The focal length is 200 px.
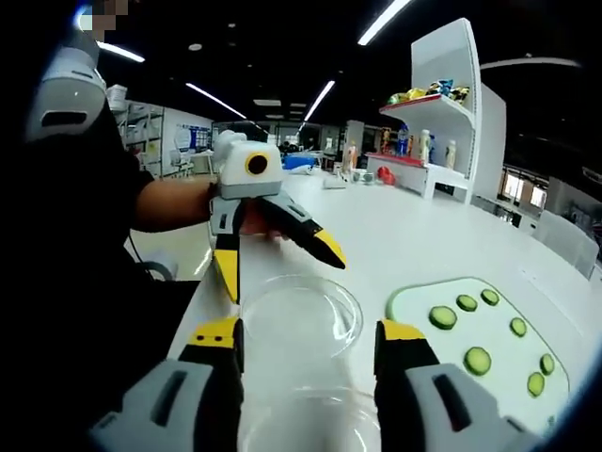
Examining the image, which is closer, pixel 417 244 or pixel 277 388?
pixel 277 388

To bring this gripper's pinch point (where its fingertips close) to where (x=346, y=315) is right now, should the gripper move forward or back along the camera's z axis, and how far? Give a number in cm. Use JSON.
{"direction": "forward", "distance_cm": 5.0}

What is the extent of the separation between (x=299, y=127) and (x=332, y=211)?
6.21 m

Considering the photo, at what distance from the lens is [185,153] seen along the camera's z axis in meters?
5.24

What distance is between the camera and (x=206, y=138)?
5.96 metres

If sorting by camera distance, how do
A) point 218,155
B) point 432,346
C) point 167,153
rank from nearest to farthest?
point 432,346 → point 218,155 → point 167,153

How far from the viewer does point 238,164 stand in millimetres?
200

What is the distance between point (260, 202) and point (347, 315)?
0.17 m

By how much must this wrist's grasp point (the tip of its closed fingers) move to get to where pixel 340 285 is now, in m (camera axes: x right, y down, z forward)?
(0.022, 0.013, 0.094)

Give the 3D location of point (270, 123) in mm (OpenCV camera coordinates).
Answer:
(-1373, -3382, 5798)

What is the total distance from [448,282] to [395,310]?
0.11 meters

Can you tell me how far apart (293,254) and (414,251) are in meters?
0.21

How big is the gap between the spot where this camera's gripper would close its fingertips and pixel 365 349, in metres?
0.06

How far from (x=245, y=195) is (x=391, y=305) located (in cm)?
20.5

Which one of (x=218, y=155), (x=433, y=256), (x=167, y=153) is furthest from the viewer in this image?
(x=167, y=153)

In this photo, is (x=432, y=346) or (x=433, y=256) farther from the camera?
(x=433, y=256)

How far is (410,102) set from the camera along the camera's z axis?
885 mm

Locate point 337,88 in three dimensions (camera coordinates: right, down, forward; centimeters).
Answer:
(63.4, -353.1, 413.2)

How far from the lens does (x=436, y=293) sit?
0.20 meters

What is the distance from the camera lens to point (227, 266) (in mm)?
152

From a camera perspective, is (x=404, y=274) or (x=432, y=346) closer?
(x=432, y=346)

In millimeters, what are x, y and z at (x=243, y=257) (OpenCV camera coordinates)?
(-95, 42, 258)

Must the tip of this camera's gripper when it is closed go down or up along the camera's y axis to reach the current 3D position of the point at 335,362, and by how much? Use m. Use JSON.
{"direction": "down", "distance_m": 0.050}

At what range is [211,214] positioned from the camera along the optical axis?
199 millimetres

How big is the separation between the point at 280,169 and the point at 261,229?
9.4cm

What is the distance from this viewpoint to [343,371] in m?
0.12

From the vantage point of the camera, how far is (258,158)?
20.5cm
